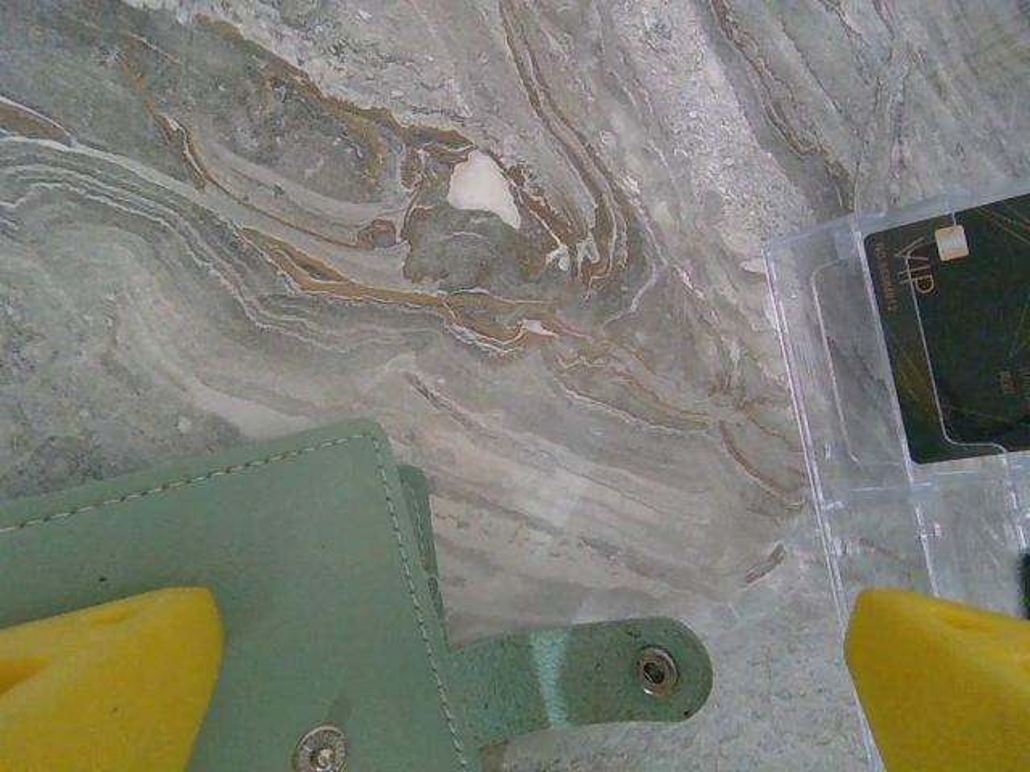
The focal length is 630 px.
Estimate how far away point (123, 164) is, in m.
0.111
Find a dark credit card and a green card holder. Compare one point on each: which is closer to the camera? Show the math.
Dark credit card: at (950, 274), depth ≈ 21.1 cm
Green card holder: at (306, 529), depth ≈ 10.5 cm
Compare the depths: 10.5 < 21.1
Answer: green card holder
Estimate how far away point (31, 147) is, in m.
0.103
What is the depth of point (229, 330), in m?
0.118
